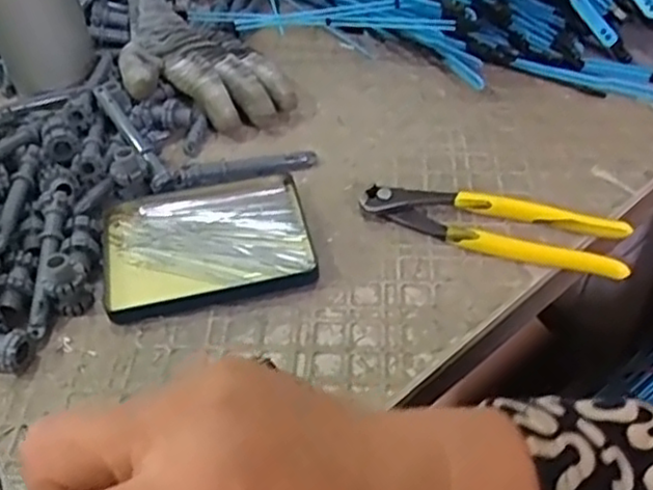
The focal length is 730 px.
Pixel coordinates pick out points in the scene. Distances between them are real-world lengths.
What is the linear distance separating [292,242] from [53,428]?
27.3cm

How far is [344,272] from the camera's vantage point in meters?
0.449

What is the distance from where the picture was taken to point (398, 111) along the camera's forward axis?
1.818 ft

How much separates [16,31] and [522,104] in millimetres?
384

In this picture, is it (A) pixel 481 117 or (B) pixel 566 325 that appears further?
(B) pixel 566 325

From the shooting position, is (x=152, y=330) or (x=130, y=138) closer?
(x=152, y=330)

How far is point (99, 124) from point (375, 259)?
229 millimetres

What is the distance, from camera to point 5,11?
52.4cm

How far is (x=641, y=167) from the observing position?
500 millimetres

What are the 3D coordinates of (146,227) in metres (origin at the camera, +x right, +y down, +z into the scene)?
(-0.118, -0.011, 0.476)

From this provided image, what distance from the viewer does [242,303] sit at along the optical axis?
1.426ft

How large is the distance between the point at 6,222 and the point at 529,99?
0.388m

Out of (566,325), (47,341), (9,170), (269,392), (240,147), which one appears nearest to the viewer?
(269,392)

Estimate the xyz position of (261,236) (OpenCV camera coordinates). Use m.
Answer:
(-0.042, -0.006, 0.464)

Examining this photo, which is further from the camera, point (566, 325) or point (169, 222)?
point (566, 325)

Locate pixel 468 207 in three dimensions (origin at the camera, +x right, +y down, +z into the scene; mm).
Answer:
(93, -25, 474)

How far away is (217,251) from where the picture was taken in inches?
18.09

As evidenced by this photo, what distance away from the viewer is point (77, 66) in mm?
563

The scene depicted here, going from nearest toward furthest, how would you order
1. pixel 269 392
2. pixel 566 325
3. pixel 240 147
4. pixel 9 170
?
pixel 269 392, pixel 9 170, pixel 240 147, pixel 566 325

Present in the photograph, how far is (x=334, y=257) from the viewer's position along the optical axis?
1.499ft

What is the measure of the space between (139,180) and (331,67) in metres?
0.200

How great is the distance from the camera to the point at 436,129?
0.541 meters

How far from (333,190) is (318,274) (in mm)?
80
